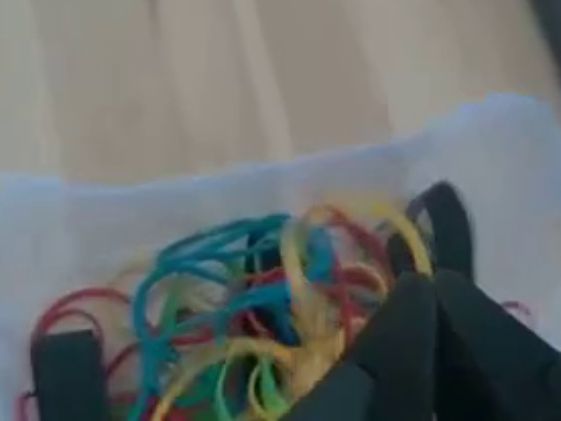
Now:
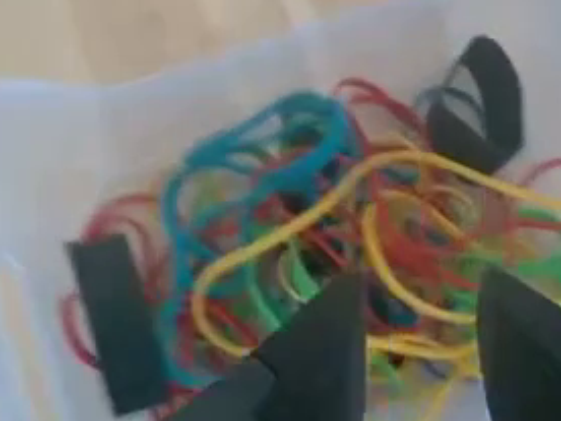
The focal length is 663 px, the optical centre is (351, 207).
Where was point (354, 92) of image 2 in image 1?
[323, 217]
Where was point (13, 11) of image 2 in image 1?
out of view
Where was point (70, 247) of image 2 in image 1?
[30, 343]
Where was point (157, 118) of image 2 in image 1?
[127, 216]
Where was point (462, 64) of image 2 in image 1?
[422, 201]
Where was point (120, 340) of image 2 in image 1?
out of view
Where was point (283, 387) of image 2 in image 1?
on the gripper
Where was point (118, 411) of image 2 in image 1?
out of view
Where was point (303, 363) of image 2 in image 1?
on the gripper
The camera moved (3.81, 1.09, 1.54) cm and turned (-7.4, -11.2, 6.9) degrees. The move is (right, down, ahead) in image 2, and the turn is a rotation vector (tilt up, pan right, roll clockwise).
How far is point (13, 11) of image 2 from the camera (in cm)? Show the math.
Match in image 1: out of view, so can't triangulate
Estimated depth ≈ 26.5 cm
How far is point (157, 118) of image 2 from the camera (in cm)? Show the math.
Match in image 1: (127, 216)
Lens distortion: small
Corrected for the turn = (127, 216) rotated by (7.4, 11.2, -6.9) degrees = (261, 150)
Shift in x = 261 - 157 = 104 px
Pixels from centre = 261 - 351 = -90 px
Depth = (focal length * move right - pixels from centre * move ahead) / shift = (663 * 3.81 - (-90) * 1.54) / 104 = (2526.03 - (-138.6)) / 104 = 2664.63 / 104 = 25.6 cm
